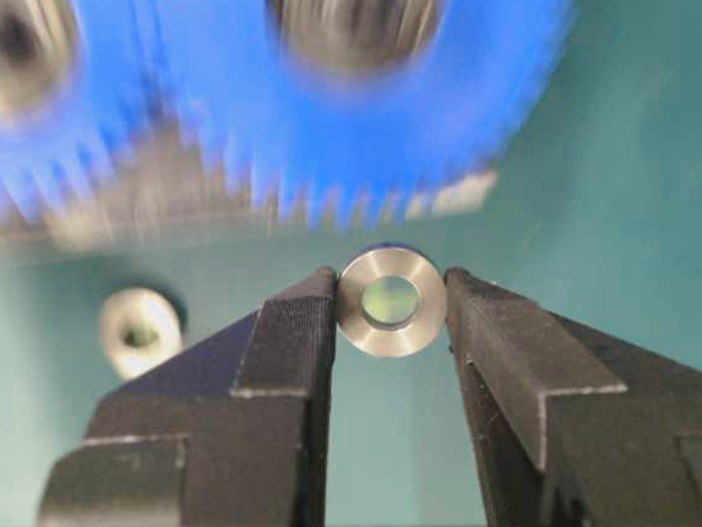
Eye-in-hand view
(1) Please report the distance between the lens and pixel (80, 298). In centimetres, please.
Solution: ~23.9 cm
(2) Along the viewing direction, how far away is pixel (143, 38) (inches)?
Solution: ~6.2 in
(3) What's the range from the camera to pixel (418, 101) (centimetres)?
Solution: ~16.4 cm
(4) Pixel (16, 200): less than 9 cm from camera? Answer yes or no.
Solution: no
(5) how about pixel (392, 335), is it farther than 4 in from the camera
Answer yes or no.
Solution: yes
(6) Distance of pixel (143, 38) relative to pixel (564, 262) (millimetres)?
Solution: ~146 mm
